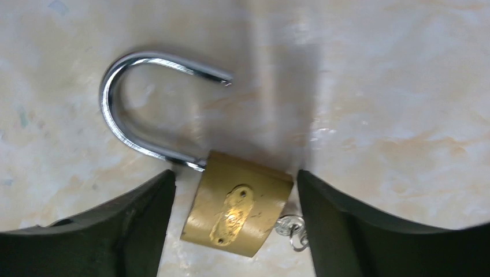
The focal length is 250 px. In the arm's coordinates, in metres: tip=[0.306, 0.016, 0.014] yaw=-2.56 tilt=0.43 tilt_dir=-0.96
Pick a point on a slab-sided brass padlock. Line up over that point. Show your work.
Slab-sided brass padlock: at (244, 190)
Going straight down, the gripper lands at: (238, 174)
Error right in the picture ≈ 0.003 m
Error up in the picture ≈ -0.001 m
Picture right, in the arm's axes = (cos(yaw), sin(yaw)) = (cos(-2.56), sin(-2.56)) = (-0.836, -0.549)
Picture up, in the arm's axes = (-sin(yaw), cos(yaw)) = (0.549, -0.836)
Move = error right × picture right + error up × picture up = 0.003 × (-0.836, -0.549) + (-0.001) × (0.549, -0.836) = (-0.003, -0.001) m
Goal = tip + move = (0.306, 0.016) + (-0.003, -0.001) = (0.303, 0.015) m
Length of the move = √((-0.003)² + (-0.001)²) = 0.003 m
Already lined up (within 0.02 m)? 0.003 < 0.02, so yes
